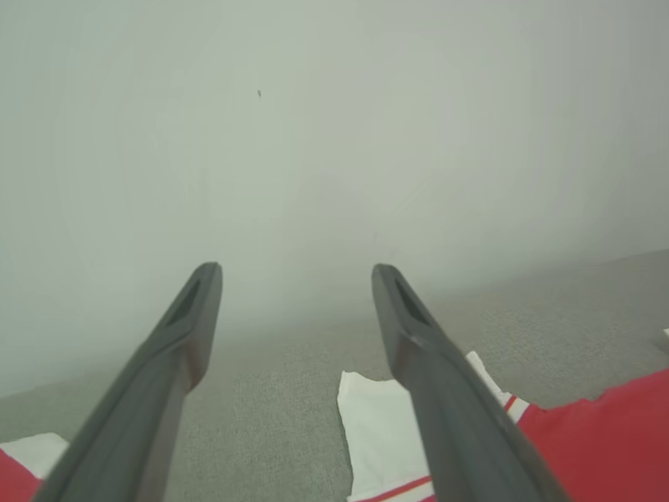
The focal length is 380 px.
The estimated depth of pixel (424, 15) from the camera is 47.6 cm.
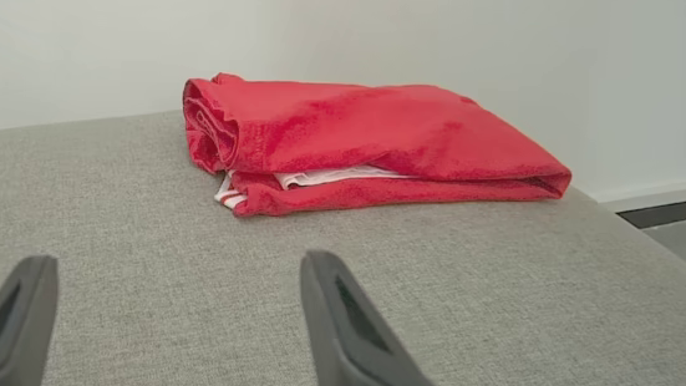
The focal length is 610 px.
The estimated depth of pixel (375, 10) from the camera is 69.5 cm.
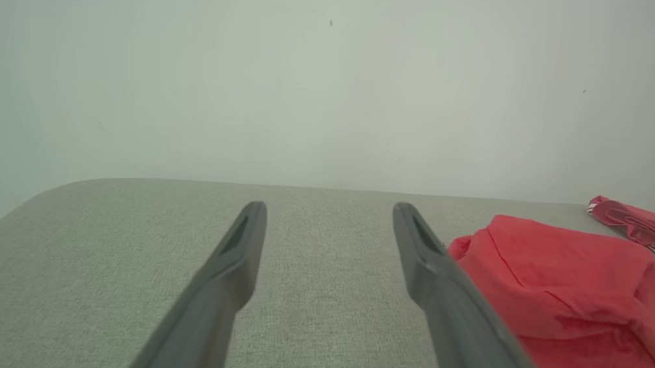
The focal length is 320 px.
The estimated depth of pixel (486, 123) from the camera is 67.6 cm.
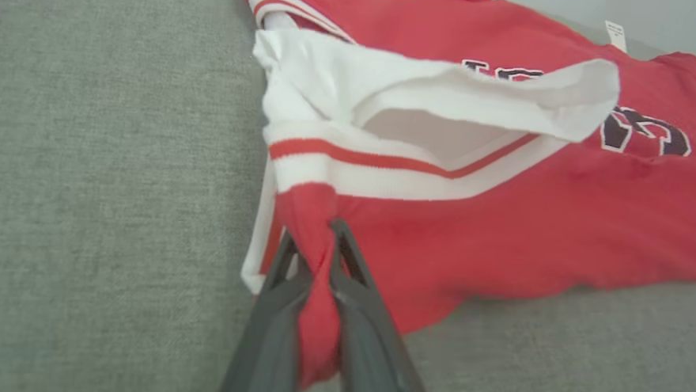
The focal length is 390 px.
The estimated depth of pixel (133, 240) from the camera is 10.8 cm.
